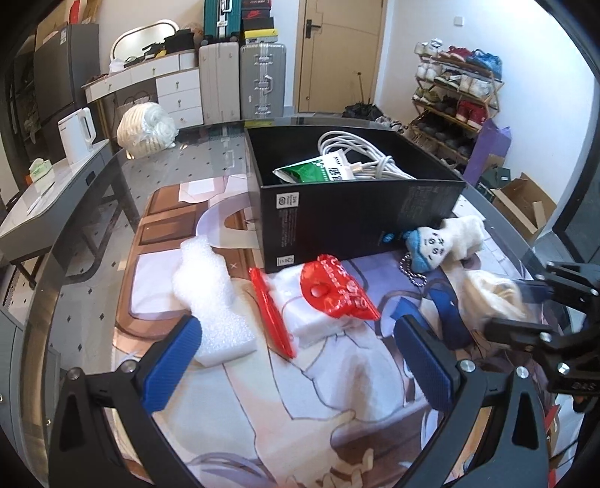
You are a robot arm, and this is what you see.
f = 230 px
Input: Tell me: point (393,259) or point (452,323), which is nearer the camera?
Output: point (452,323)
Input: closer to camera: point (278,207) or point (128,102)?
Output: point (278,207)
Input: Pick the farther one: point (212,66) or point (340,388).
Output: point (212,66)
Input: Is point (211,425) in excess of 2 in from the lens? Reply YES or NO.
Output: YES
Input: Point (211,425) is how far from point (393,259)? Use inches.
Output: 7.3
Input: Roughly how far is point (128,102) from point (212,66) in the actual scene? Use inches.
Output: 31.0
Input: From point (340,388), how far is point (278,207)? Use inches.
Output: 4.4
